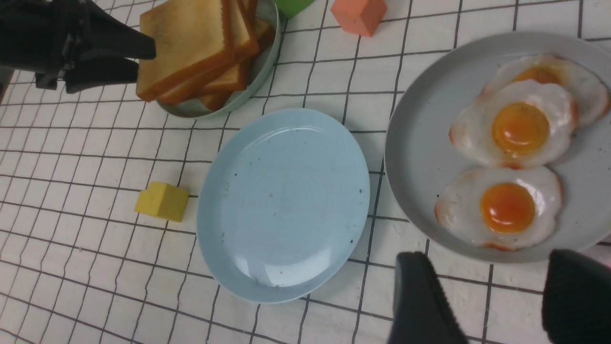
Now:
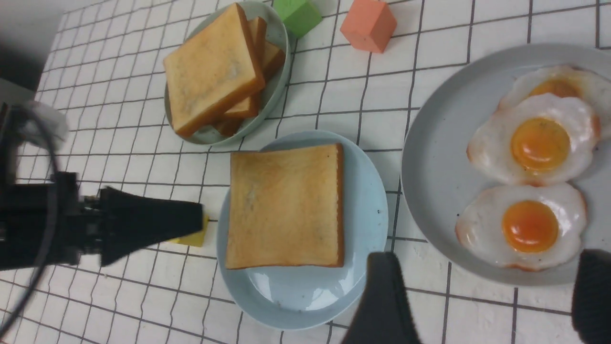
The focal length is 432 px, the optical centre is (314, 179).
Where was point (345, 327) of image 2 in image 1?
[323, 304]
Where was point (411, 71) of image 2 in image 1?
[399, 56]
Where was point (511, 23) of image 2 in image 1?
[498, 12]
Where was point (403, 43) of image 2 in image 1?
[392, 28]
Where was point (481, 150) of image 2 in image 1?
[463, 132]
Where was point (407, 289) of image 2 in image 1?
[385, 267]
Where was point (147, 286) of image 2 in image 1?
[122, 260]
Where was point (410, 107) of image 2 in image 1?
[396, 90]
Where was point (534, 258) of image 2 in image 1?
[510, 238]
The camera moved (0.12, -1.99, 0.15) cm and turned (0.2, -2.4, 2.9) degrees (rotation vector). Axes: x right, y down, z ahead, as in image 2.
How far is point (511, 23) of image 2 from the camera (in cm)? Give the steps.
In image 1: (498, 12)
Lens distortion: small
Corrected for the turn = (498, 12) rotated by (-0.2, 2.4, -2.9) degrees = (511, 1)
Disparity in y = 1 - 23 = -22 px
Pixels from centre = 1 - 179 = -178 px
Depth = (focal length · move down - pixels from centre · move ahead) / disparity = (432 · (-1.99) - (-178) · 0.15) / (-22) = (-859.68 - (-26.7)) / (-22) = -832.98 / (-22) = 37.9 cm
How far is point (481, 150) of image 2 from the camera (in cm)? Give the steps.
In image 1: (463, 132)
Lens distortion: small
Corrected for the turn = (463, 132) rotated by (-0.2, 2.4, -2.9) degrees = (481, 125)
Disparity in y = 125 - 150 = -25 px
Pixels from centre = 125 - 179 = -54 px
Depth = (focal length · move down - pixels from centre · move ahead) / disparity = (432 · (-1.99) - (-54) · 0.15) / (-25) = (-859.68 - (-8.1)) / (-25) = -851.58 / (-25) = 34.1 cm
